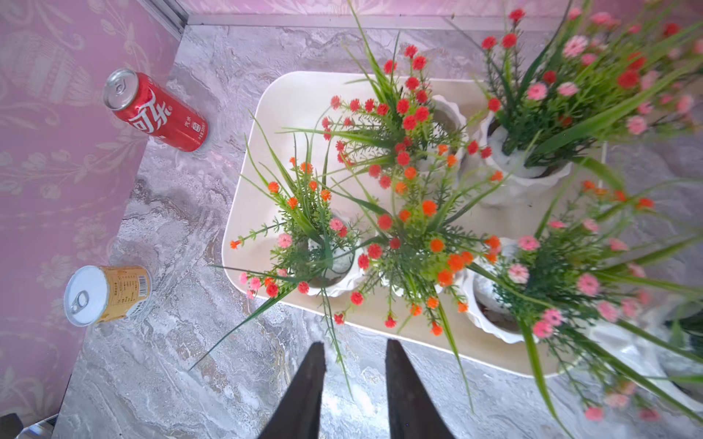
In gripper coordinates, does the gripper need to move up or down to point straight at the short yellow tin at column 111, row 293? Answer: down
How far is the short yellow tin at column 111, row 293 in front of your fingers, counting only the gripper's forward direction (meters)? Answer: 0.186
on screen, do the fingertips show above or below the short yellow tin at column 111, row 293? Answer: below
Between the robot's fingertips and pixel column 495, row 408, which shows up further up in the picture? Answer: the robot's fingertips
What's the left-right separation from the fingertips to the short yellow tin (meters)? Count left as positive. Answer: 0.325
